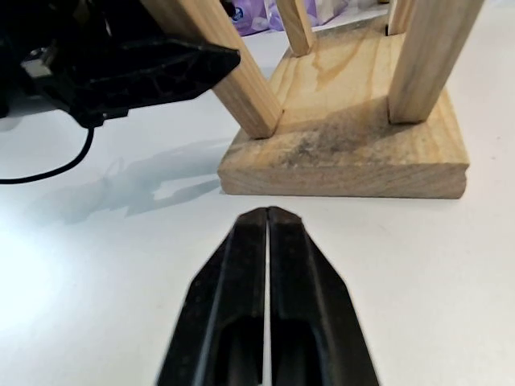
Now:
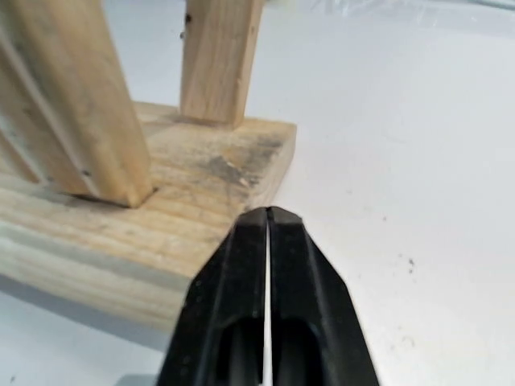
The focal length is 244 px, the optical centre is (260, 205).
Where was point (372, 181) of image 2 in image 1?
out of view
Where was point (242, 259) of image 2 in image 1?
on the gripper
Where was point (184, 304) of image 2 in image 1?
on the gripper
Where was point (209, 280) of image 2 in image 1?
on the gripper
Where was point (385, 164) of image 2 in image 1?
out of view
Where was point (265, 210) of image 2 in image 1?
on the gripper
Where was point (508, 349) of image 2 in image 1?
out of view
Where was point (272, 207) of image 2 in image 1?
on the gripper
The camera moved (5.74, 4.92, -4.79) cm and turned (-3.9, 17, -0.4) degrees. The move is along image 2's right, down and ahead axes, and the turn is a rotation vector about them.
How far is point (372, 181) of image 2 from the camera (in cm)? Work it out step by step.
In image 1: out of view, so can't triangulate
Depth ~ 17.1 cm
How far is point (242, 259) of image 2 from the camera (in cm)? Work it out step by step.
In image 1: it moves with the camera, so can't triangulate
Depth ~ 6.7 cm
